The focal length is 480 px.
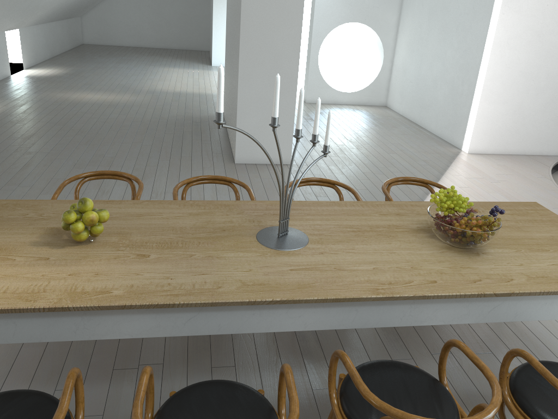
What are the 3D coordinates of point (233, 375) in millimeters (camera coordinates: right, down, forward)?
(-247, 979, 2621)

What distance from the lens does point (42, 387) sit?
8.04 ft

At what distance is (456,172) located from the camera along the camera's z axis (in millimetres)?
6302

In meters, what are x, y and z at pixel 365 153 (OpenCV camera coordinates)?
(1.23, -0.59, 6.82)

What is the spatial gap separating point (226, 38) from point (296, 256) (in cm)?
623

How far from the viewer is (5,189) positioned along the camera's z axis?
472 cm

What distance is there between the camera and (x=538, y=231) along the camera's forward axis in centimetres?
273

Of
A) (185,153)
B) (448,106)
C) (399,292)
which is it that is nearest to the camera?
(399,292)

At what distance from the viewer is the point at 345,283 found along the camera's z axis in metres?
2.07

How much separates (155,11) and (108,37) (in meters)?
1.93

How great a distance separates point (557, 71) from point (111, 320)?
721 centimetres

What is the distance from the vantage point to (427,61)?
333 inches

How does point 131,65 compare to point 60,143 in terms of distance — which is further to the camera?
point 131,65

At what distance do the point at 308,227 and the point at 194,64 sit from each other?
41.4ft

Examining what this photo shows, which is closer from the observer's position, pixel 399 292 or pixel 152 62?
pixel 399 292

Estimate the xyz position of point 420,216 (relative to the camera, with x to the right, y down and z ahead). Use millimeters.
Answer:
(820, 127, 2800)

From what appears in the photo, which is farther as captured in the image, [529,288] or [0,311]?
[529,288]

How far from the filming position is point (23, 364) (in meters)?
2.59

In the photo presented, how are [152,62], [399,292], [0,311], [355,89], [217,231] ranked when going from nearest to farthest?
1. [0,311]
2. [399,292]
3. [217,231]
4. [355,89]
5. [152,62]

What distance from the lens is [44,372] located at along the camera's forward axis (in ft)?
8.35

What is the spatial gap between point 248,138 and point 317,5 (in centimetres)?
461

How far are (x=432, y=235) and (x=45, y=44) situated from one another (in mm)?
13087

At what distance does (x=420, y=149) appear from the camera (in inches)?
284
